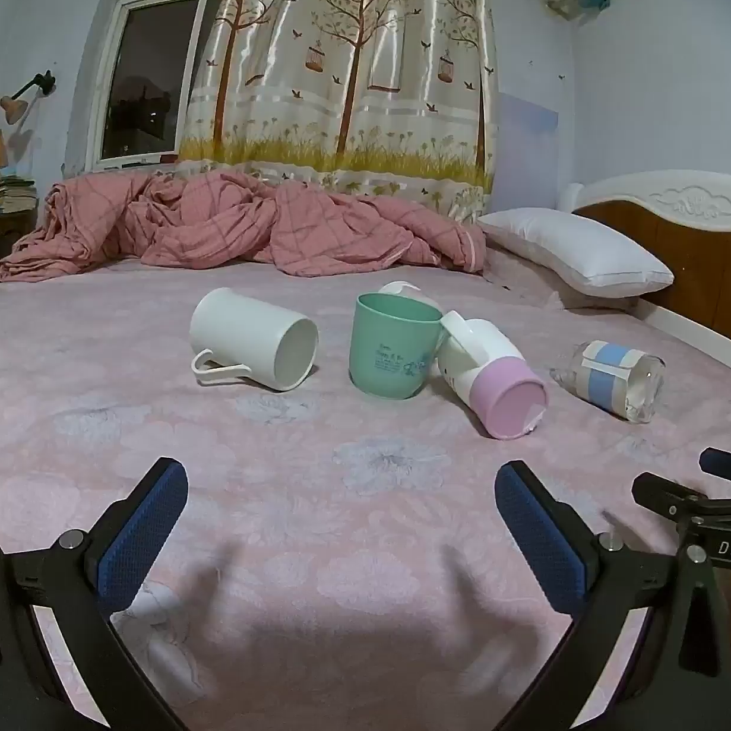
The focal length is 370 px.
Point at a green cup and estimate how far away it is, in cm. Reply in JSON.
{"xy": [394, 341], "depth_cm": 32.8}
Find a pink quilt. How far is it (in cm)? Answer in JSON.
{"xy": [206, 220], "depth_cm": 91.7}
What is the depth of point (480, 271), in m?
1.175
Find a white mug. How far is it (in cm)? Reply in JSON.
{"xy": [266, 343], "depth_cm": 31.3}
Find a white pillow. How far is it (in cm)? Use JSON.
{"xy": [592, 258], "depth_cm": 71.6}
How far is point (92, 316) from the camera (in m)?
0.480
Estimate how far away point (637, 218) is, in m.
0.875
